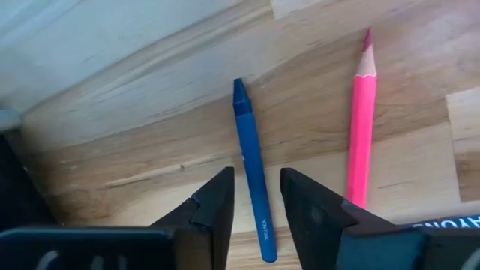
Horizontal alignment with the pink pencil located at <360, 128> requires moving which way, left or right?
right

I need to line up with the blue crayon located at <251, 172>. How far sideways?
0.6 cm left

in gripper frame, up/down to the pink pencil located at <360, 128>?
2.9 cm up

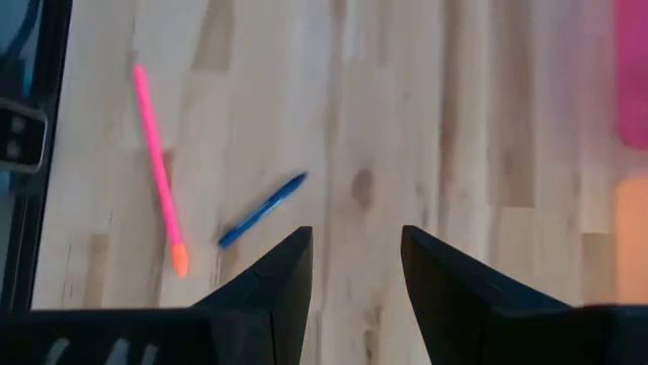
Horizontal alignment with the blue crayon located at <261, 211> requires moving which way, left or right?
left

